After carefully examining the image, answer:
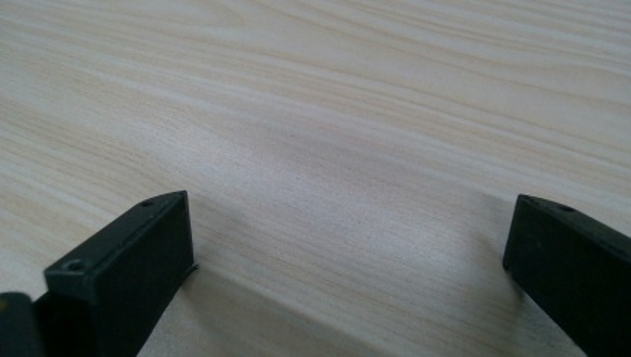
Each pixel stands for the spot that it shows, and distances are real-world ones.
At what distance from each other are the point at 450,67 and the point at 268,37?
0.259ft

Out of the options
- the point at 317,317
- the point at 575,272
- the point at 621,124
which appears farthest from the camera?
the point at 621,124

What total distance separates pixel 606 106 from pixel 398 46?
0.08 meters

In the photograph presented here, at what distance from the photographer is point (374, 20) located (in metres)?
0.15

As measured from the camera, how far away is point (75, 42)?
141 millimetres

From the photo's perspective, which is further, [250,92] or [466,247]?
[250,92]

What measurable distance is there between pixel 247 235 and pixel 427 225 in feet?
0.19

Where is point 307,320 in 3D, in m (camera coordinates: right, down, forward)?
(-0.002, 0.041, 0.093)

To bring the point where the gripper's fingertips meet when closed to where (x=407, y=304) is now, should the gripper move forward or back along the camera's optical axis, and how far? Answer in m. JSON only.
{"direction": "back", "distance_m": 0.018}

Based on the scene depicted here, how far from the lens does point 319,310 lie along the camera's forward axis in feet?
0.31

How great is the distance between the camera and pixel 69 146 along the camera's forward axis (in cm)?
11.8

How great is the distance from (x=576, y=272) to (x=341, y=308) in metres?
0.06

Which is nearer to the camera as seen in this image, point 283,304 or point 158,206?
point 158,206

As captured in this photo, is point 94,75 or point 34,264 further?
point 94,75

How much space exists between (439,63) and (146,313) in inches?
5.31

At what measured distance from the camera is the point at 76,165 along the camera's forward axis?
114 millimetres

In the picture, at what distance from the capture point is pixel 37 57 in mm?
137

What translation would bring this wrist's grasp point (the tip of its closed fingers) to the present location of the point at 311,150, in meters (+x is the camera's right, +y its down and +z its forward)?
(-0.010, -0.016, 0.005)

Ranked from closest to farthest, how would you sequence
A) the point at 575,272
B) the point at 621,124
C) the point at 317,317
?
the point at 575,272 → the point at 317,317 → the point at 621,124

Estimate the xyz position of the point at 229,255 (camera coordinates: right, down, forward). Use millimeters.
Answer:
(-27, 24, 101)

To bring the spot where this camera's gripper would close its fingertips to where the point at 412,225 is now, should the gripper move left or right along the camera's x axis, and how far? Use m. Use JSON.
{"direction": "right", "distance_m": 0.023}

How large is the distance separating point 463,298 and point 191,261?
3.24 inches

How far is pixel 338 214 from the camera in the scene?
107 mm

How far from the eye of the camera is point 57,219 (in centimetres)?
10.6

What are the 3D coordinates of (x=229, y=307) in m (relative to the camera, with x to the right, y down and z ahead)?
(-0.025, 0.038, 0.094)

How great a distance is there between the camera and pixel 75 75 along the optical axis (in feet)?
0.44

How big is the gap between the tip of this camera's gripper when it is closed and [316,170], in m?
0.01
